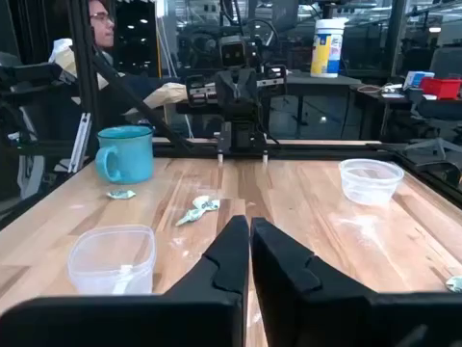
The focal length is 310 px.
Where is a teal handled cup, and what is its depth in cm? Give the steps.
Position in the image: (124, 158)
Edge pixels: (97, 154), (152, 154)
Size in pixels = 152 − 97 = 55 px
Real size ≈ 10.8 cm
Depth = focal length × real size ÷ size in pixels = 310 × 10.8 ÷ 55 = 60.9 cm
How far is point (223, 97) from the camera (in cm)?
55.2
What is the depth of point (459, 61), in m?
2.706
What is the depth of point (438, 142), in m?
3.121
